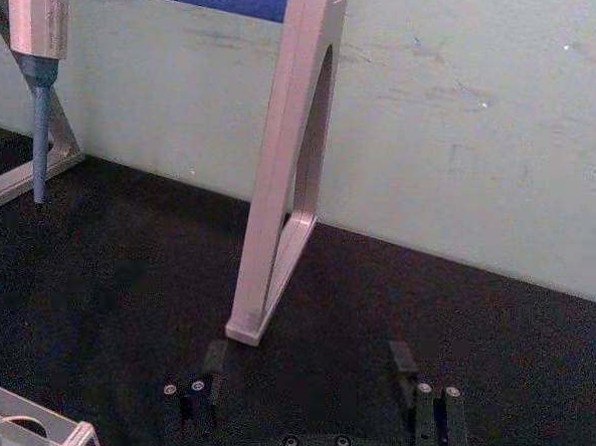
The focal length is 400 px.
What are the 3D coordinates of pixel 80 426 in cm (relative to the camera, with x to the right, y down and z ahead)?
(-8.4, 7.9, 14.9)

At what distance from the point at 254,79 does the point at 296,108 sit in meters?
0.17

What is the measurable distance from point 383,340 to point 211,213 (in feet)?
0.68

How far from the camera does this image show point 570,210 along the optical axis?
1.164 feet

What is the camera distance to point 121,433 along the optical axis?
22.3 cm

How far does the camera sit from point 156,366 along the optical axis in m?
0.26

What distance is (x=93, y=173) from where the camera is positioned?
432 mm

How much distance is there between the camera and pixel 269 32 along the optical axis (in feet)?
1.12

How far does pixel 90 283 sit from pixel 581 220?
42.3 cm

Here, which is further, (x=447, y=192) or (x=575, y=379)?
(x=447, y=192)

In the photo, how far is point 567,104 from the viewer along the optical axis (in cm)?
31.2

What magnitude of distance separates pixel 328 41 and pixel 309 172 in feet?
0.45

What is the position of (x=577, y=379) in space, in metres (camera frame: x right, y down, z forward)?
(0.216, 0.121, 0.306)

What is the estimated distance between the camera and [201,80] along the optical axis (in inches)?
15.00

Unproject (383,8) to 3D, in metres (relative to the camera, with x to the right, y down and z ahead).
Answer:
(0.066, -0.167, 0.309)

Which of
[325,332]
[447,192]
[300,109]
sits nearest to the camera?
[300,109]

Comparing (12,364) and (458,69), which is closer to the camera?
(12,364)

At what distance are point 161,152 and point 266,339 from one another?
257 mm

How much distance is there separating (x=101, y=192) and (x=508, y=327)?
1.340 feet

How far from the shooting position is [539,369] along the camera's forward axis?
12.11 inches

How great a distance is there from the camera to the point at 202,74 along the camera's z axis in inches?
14.86

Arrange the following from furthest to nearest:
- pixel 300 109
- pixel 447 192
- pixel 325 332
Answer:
pixel 447 192 > pixel 325 332 > pixel 300 109

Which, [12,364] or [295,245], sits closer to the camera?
[12,364]
